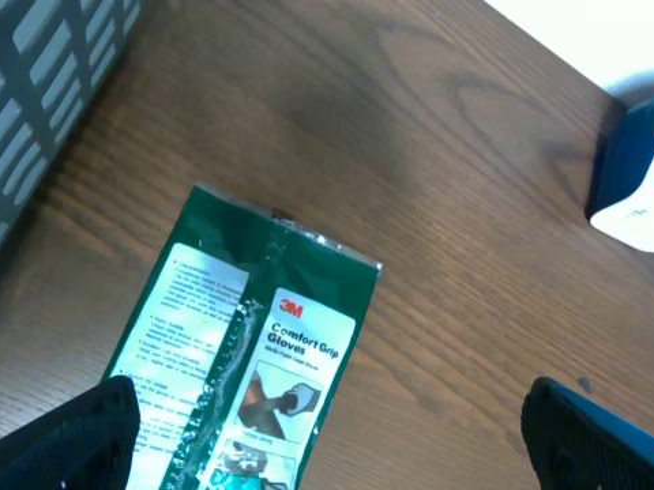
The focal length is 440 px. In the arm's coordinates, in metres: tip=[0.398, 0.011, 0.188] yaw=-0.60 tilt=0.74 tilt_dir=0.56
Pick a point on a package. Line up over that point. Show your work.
Package: pixel (244, 328)
Where the gripper would land: (220, 360)
Gap right in the image ~ 0.013 m
Gap up in the image ~ 0.018 m
Image right, in the arm's axes = (cos(yaw), sin(yaw)) = (cos(-0.60), sin(-0.60)) = (0.825, -0.565)
Image up, in the arm's axes = (-sin(yaw), cos(yaw)) = (0.565, 0.825)
Move = gap right * image right + gap up * image up = 0.013 * (0.825, -0.565) + 0.018 * (0.565, 0.825) = (0.021, 0.008) m
New position = tip + move = (0.398, 0.011) + (0.021, 0.008) = (0.419, 0.019) m
Length of the move = sqrt(0.021**2 + 0.008**2) = 0.022 m
Lined up before the move (within 0.02 m)? 0.022 >= 0.02, so no
